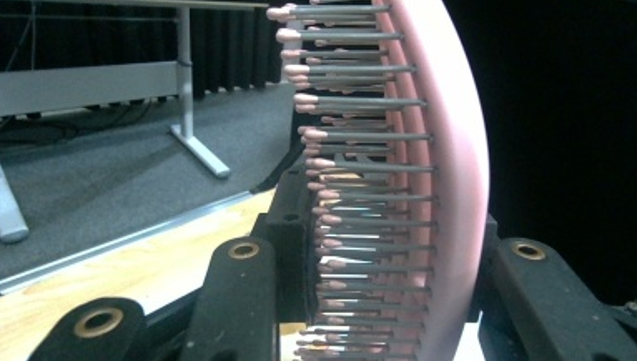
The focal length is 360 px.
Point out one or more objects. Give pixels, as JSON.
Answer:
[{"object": "bristles", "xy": [361, 200]}]

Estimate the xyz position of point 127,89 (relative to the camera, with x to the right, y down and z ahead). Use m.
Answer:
(-0.805, -0.386, 1.545)

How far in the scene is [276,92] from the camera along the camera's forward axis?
8.409 ft

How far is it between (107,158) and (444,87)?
5.928 ft

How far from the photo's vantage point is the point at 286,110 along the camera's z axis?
2349mm

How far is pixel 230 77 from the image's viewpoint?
236.4 centimetres

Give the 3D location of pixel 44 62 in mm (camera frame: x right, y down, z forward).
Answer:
(-1100, -474, 1479)

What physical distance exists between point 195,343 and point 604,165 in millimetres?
1125

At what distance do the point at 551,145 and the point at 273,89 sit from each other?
197.7cm

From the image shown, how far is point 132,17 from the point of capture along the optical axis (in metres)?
1.601

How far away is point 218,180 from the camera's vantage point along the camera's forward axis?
5.281ft

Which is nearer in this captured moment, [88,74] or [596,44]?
[596,44]

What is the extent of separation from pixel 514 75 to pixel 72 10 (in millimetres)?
1633

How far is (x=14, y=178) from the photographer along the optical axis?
140.7 cm

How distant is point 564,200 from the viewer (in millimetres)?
982

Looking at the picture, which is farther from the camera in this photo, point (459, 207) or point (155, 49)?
point (155, 49)

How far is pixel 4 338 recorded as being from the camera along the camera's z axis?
12.87 inches

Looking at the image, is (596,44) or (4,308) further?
(596,44)
